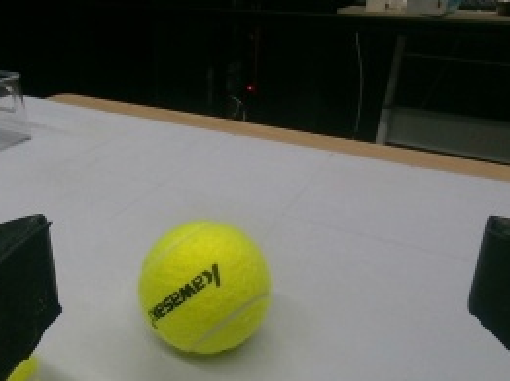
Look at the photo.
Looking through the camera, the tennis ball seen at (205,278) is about 18.4 centimeters away.
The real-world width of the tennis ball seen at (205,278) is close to 6.1 centimeters.
